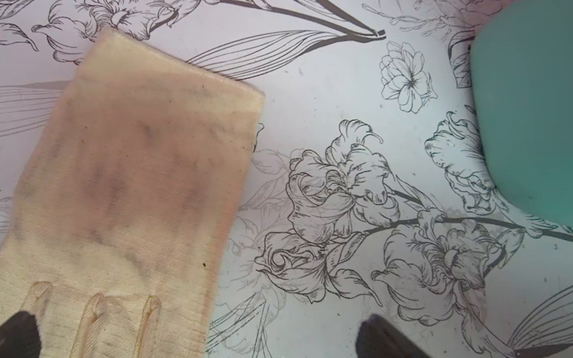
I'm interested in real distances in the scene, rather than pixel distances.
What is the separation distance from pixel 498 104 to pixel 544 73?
0.036 m

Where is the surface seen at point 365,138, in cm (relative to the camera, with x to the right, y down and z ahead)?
(5.9, -3.2, 28.8)

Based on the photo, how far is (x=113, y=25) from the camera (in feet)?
0.715

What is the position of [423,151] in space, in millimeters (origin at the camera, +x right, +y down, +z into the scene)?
(107, -23, 309)

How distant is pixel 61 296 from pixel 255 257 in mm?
120

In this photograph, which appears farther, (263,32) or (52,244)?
(263,32)

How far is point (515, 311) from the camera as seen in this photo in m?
0.306

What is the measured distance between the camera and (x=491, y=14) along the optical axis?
0.388 m

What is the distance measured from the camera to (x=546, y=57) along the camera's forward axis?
28.6 centimetres

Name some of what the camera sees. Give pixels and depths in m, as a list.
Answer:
- soiled cream cloth glove [133, 174]: 0.196 m

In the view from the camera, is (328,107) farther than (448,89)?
No

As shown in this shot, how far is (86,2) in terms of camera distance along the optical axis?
212 millimetres

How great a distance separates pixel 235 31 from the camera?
260 millimetres

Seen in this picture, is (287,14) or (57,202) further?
(287,14)

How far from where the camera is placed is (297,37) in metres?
0.284

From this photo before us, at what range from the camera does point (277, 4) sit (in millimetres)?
284

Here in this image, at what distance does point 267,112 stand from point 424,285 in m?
0.163

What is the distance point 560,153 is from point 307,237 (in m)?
0.178
